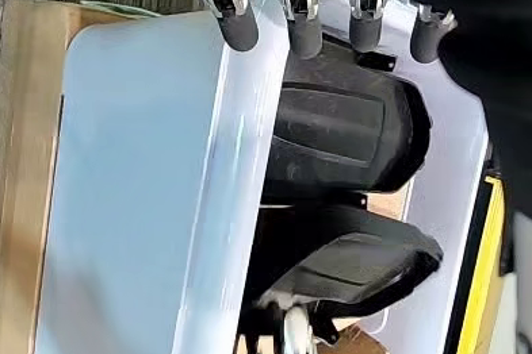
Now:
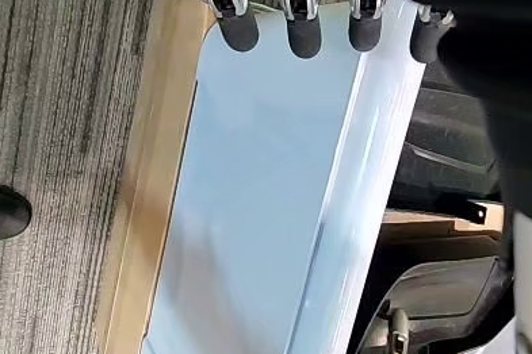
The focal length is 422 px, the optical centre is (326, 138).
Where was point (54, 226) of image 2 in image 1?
out of view
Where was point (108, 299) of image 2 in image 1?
out of view
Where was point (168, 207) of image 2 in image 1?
[41, 236]
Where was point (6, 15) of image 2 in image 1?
out of view
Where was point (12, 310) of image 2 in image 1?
out of view
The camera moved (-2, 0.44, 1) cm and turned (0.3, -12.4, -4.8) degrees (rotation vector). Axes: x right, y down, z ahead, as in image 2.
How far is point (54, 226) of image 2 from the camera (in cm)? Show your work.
In image 1: out of view, so can't triangulate
Depth by eye: about 57.0 cm
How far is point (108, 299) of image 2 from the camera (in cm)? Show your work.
In image 1: out of view, so can't triangulate
Depth by eye: about 58.6 cm
